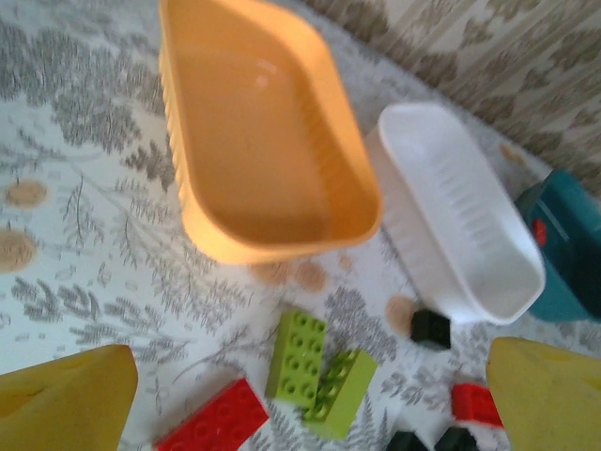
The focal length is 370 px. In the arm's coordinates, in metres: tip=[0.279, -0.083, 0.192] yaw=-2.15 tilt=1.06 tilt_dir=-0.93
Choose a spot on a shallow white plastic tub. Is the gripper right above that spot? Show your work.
Shallow white plastic tub: at (468, 251)
Spot straight below the gripper: (161, 402)
Error right in the picture ≈ 0.336 m
Error up in the picture ≈ 0.178 m
Picture right, in the arm's axes = (cos(yaw), sin(yaw)) = (cos(-2.15), sin(-2.15)) = (-0.547, -0.837)
Picture up, in the arm's axes = (-sin(yaw), cos(yaw)) = (0.837, -0.547)
Move = error right × picture right + error up × picture up = 0.336 × (-0.547, -0.837) + 0.178 × (0.837, -0.547) = (-0.035, -0.379) m
New position = tip + move = (0.279, -0.083) + (-0.035, -0.379) = (0.244, -0.462) m
Distance to move = √((-0.035)² + (-0.379)²) = 0.381 m
Lined up (within 0.02 m)? 0.381 ≥ 0.02, so no
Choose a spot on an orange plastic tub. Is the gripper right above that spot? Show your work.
Orange plastic tub: at (276, 178)
Spot straight below the gripper: (161, 402)
Error right in the picture ≈ 0.069 m
Error up in the picture ≈ 0.189 m
Picture right, in the arm's axes = (cos(yaw), sin(yaw)) = (cos(-2.15), sin(-2.15)) = (-0.547, -0.837)
Picture up, in the arm's axes = (-sin(yaw), cos(yaw)) = (0.837, -0.547)
Move = error right × picture right + error up × picture up = 0.069 × (-0.547, -0.837) + 0.189 × (0.837, -0.547) = (0.120, -0.161) m
New position = tip + move = (0.279, -0.083) + (0.120, -0.161) = (0.399, -0.244) m
Distance to move = √(0.120² + (-0.161)²) = 0.201 m
Lined up (within 0.02 m)? 0.201 ≥ 0.02, so no
